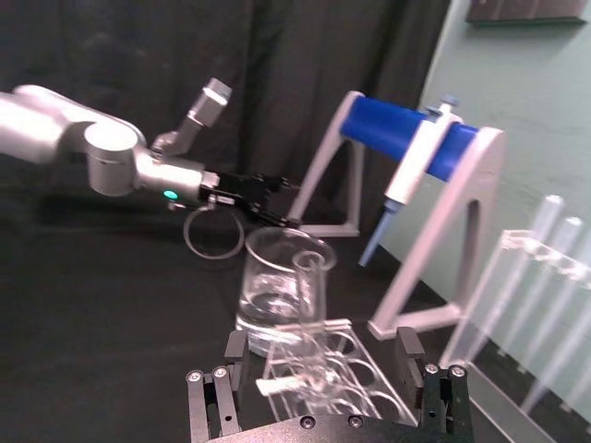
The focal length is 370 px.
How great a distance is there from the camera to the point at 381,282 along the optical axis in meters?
0.603

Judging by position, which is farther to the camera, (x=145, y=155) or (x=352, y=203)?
(x=352, y=203)

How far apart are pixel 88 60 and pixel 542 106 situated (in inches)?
36.91

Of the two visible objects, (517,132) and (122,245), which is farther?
(517,132)

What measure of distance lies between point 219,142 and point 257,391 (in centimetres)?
70.9

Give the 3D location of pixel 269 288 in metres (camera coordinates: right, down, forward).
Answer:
(-0.025, 0.066, 0.361)

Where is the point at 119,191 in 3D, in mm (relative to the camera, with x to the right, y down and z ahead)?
(-241, -42, 498)

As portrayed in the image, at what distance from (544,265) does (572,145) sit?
0.472 meters

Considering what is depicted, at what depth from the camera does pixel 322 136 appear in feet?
3.337

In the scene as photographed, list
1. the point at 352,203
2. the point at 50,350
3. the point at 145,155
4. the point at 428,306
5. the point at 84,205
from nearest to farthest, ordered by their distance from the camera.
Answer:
the point at 50,350 < the point at 145,155 < the point at 428,306 < the point at 84,205 < the point at 352,203

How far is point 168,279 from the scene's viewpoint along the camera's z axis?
0.490m

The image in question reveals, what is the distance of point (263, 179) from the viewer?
1.815 feet

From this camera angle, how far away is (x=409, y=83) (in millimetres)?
983

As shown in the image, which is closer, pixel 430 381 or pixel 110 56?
pixel 430 381

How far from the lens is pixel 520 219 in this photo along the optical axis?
760mm

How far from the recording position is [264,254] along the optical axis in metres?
0.412

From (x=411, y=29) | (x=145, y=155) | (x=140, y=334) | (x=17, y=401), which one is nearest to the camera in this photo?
(x=17, y=401)

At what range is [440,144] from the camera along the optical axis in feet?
1.455

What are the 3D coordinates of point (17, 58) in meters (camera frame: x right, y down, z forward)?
(-0.562, -0.332, 0.730)

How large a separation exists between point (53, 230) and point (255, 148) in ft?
1.819

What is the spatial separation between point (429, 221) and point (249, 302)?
0.225 m

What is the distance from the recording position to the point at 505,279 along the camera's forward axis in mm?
369

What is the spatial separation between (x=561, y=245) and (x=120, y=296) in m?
0.473
